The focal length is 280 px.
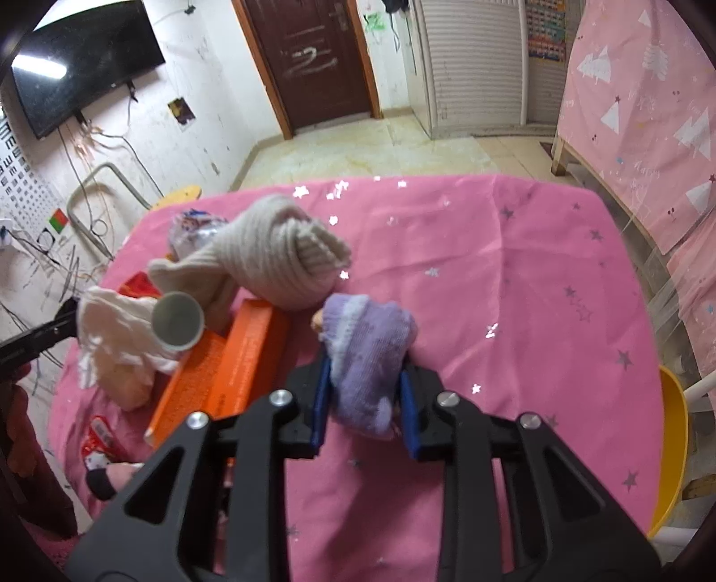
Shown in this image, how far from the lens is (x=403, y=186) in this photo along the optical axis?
0.711ft

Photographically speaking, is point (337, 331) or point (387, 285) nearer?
point (337, 331)

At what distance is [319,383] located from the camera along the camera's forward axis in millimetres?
85

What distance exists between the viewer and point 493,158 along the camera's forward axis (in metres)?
1.488

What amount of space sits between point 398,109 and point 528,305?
2.500 m

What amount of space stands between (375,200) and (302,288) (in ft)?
0.378

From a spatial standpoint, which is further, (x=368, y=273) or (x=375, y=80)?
(x=375, y=80)

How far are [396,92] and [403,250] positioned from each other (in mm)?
2424

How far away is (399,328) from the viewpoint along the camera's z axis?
0.096 metres

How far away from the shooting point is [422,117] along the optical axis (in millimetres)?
1795

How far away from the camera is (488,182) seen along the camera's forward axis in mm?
199

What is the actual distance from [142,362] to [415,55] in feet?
6.595

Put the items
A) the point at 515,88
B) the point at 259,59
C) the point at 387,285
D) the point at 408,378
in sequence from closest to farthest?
the point at 408,378 < the point at 387,285 < the point at 515,88 < the point at 259,59

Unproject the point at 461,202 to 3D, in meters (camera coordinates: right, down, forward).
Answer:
(0.074, -0.060, 0.193)

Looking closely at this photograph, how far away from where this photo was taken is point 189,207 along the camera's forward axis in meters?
0.289

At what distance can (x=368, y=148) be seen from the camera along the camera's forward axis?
5.955 ft

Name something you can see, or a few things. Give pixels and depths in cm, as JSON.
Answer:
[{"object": "purple knitted sock", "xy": [372, 354], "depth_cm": 9.0}, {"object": "orange box", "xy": [237, 358], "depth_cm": 12.7}]

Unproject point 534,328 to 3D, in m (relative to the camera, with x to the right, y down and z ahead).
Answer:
(0.094, 0.025, 0.128)
